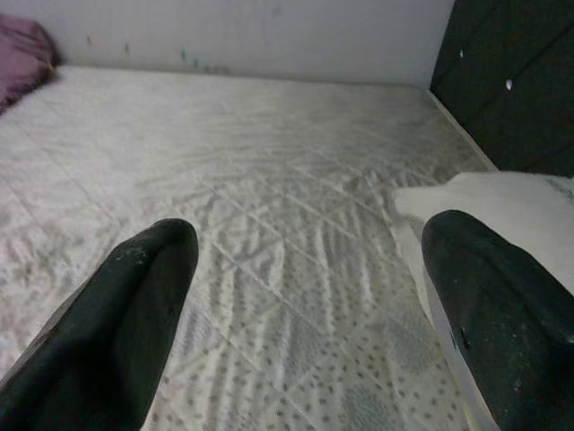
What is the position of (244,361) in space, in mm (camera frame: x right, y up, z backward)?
(-54, -176, -440)

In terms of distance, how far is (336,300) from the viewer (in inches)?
20.56

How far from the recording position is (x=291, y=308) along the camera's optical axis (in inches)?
19.89

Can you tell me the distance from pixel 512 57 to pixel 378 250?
1.844ft

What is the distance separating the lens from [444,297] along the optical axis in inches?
3.60

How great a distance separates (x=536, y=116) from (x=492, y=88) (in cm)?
17.7

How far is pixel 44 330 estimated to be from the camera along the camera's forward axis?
6.0 centimetres

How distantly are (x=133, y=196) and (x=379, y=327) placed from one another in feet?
1.604

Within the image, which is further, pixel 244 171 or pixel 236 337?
pixel 244 171

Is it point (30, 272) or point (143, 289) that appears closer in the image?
point (143, 289)

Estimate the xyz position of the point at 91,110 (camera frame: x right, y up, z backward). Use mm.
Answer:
(-512, 270, -946)

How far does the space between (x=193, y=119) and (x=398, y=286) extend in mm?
663

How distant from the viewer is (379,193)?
28.86 inches

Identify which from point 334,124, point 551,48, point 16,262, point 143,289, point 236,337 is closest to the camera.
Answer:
point 143,289

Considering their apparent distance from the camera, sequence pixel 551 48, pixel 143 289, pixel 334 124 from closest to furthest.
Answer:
pixel 143 289 < pixel 551 48 < pixel 334 124

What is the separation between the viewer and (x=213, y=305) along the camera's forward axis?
49.9cm

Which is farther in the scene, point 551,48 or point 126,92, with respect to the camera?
point 126,92

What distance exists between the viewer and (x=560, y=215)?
435mm

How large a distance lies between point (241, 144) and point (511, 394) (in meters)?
0.823

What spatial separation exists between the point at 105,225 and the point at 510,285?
2.123 feet

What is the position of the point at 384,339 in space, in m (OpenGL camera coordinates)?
(0.124, -0.163, -0.478)

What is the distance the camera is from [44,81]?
1.067m

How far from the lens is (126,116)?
929 mm
